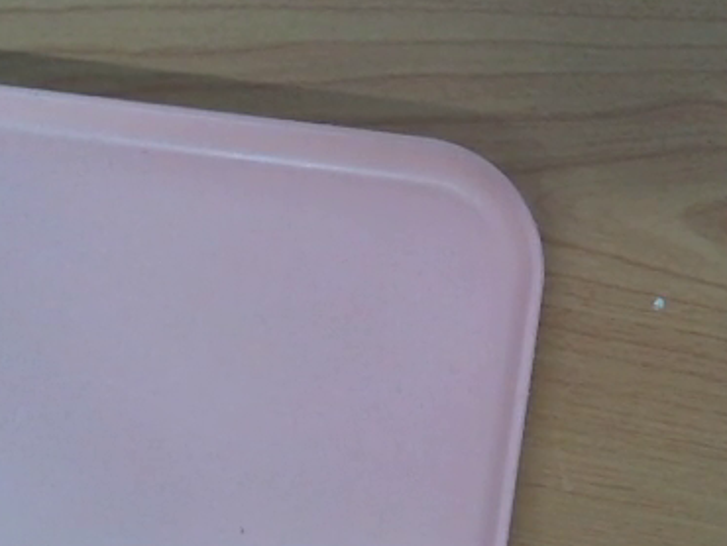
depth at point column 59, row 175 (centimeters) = 23
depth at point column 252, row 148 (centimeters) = 22
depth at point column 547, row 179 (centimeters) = 21
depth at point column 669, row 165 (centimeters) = 20
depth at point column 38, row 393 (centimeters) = 22
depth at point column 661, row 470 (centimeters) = 19
